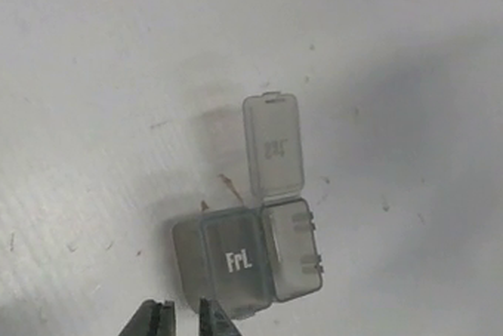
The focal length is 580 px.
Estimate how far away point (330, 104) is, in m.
0.28
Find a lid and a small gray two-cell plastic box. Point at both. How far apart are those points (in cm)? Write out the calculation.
Lid: pixel (269, 114), depth ≈ 21.9 cm
Small gray two-cell plastic box: pixel (244, 258), depth ≈ 21.4 cm
Gap in the image plane ≈ 5.5 cm
Depth gap = 21.9 − 21.4 = 0.5 cm
Straight-line distance = √(gap in the image plane² + depth gap²) = √(5.5² + 0.5²) = 5.5 cm
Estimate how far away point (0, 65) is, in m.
0.19
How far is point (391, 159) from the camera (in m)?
0.30
